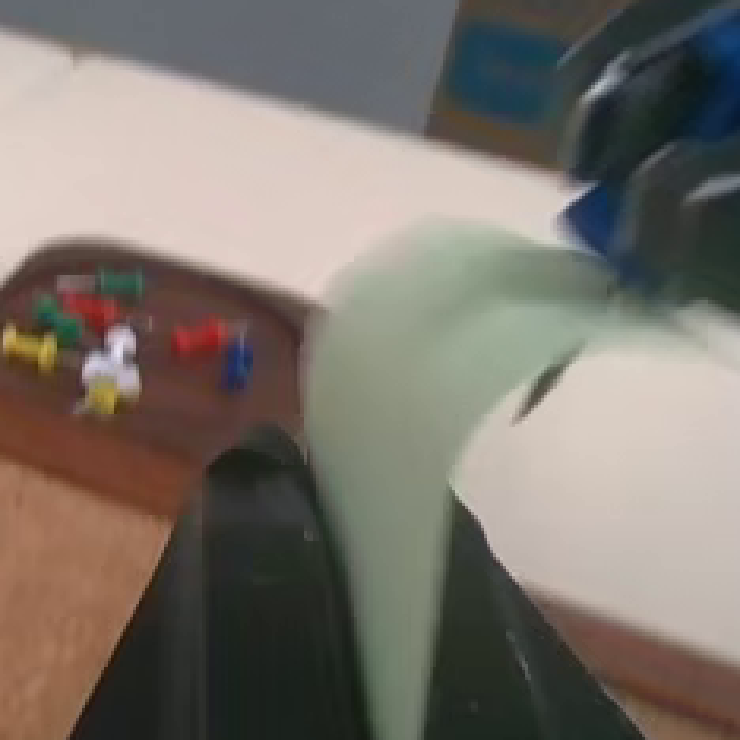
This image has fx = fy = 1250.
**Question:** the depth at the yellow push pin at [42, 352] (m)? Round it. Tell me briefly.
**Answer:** Depth: 0.29 m.

